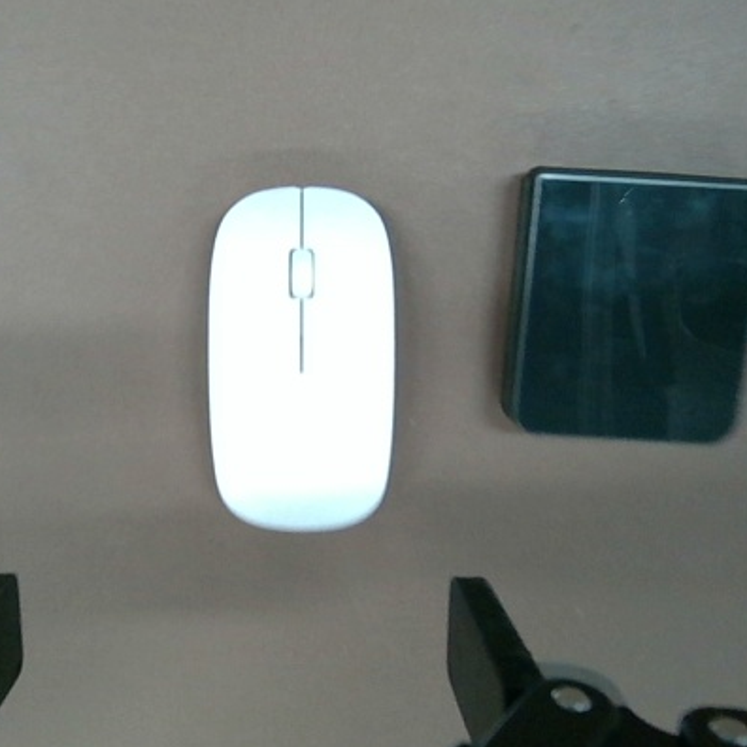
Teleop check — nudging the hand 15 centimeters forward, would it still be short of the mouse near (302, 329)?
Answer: nope
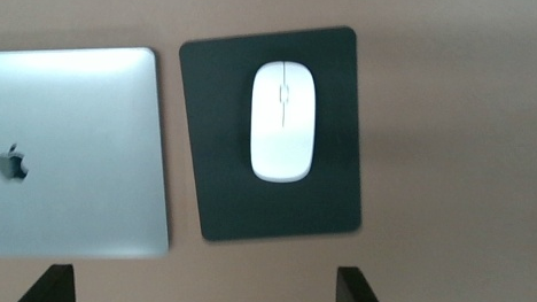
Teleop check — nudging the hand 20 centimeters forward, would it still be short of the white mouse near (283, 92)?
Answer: yep
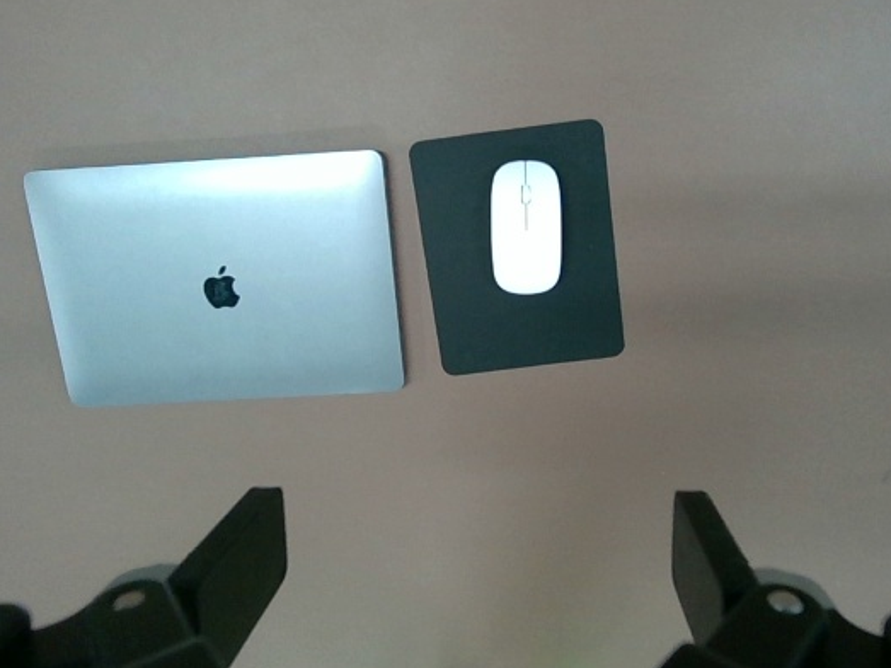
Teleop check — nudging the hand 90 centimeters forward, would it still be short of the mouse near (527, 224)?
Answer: nope
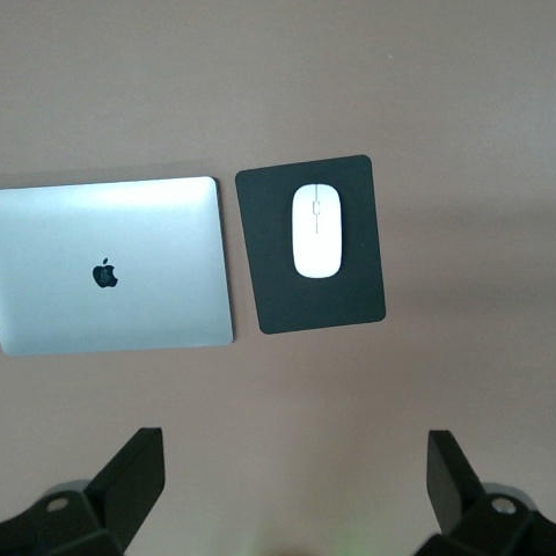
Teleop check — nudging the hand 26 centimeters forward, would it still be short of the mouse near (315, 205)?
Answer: yep
